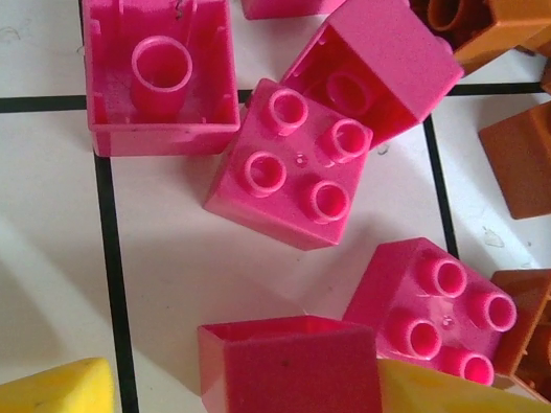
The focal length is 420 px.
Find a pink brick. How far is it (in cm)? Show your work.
Location: (289, 174)
Edges: (266, 235), (321, 105)
Size in the image = √((321 - 266)² + (235 - 105)²) = 141 px
Actual size ≈ 3.4 cm
Distance from the camera = focal length · actual size / size in the image = 420 · 3.4 / 141 = 10.1 cm
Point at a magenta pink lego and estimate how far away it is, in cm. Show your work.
Location: (372, 64)
Edges: (324, 23), (428, 114)
Size in the image = √((428 - 324)² + (114 - 23)²) = 138 px
Actual size ≈ 3.1 cm
Distance from the camera = focal length · actual size / size in the image = 420 · 3.1 / 138 = 9.4 cm
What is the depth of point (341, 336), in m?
0.080
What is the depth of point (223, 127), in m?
0.092
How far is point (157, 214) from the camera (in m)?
0.107
